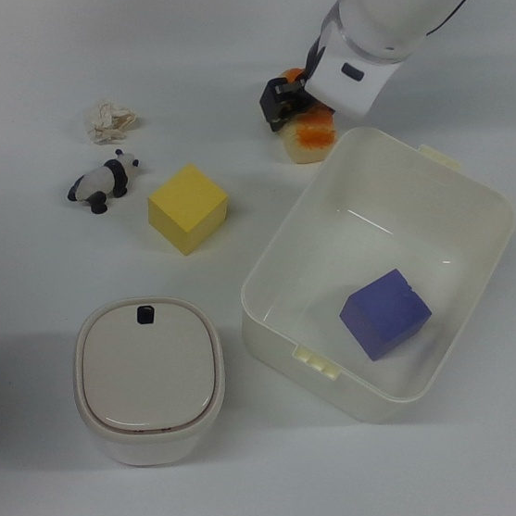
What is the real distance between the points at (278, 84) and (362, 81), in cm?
12.3
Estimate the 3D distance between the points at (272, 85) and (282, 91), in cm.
1.2
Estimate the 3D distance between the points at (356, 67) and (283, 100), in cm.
10.7
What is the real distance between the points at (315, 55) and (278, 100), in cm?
6.2
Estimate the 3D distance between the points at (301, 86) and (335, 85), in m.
0.111
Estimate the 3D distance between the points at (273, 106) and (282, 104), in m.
0.009
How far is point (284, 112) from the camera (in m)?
0.925
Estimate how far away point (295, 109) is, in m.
0.914
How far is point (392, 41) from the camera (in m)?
0.740
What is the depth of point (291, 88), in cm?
87.6
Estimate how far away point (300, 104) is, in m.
0.908
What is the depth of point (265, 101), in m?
0.921
